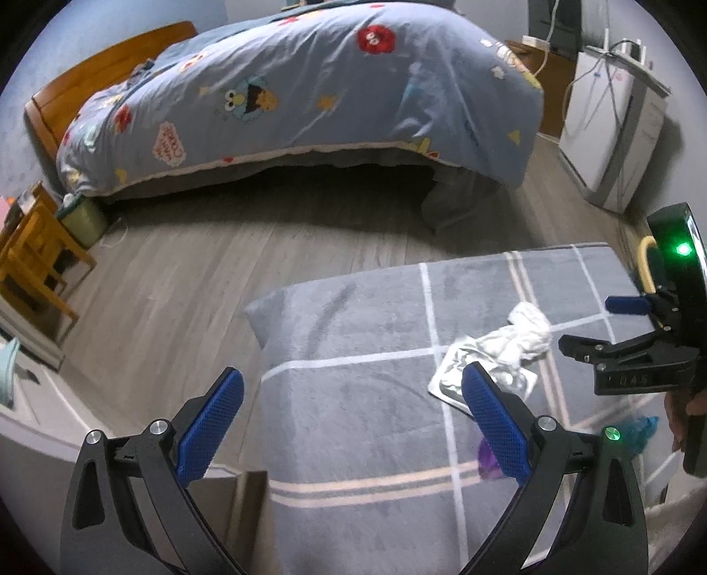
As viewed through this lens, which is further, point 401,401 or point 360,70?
point 360,70

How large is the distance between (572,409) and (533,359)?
0.246 feet

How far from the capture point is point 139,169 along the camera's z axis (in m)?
0.67

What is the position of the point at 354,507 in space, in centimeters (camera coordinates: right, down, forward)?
(0.0, 18.1, 17.6)

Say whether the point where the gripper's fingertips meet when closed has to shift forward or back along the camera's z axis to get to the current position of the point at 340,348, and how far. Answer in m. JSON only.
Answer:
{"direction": "forward", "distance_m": 0.130}

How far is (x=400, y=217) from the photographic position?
0.68 metres

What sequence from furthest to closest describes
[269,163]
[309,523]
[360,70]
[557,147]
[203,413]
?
1. [557,147]
2. [269,163]
3. [360,70]
4. [309,523]
5. [203,413]

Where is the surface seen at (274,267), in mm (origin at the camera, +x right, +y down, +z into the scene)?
(-189, -58, 629)

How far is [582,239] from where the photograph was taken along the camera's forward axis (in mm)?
599

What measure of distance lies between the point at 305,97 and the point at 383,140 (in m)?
0.20

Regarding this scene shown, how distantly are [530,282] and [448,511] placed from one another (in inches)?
10.43

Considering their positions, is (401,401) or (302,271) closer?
(401,401)

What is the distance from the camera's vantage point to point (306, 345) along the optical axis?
0.26 m

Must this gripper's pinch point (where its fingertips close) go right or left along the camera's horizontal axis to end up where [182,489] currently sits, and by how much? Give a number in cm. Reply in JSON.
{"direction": "left", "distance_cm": 4.1}

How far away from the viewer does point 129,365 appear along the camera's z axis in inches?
20.07

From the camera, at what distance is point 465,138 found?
43.5cm

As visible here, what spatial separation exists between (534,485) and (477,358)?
20.4cm

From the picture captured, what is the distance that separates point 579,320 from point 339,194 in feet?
2.24

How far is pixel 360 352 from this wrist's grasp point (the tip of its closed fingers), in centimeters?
12.8

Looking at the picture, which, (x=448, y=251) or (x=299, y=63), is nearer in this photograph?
(x=299, y=63)

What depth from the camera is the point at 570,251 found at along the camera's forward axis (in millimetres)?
296

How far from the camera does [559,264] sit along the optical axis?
28.7 centimetres

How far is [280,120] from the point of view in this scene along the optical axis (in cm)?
51.6

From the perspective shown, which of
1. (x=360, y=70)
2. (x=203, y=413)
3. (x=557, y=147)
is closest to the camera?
(x=203, y=413)

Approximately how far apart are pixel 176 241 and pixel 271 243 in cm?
37.7

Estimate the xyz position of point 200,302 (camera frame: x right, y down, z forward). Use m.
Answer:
(-0.378, 0.026, 0.594)

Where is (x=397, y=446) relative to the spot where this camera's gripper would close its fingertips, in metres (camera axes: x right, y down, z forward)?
(0.037, 0.098, 0.075)
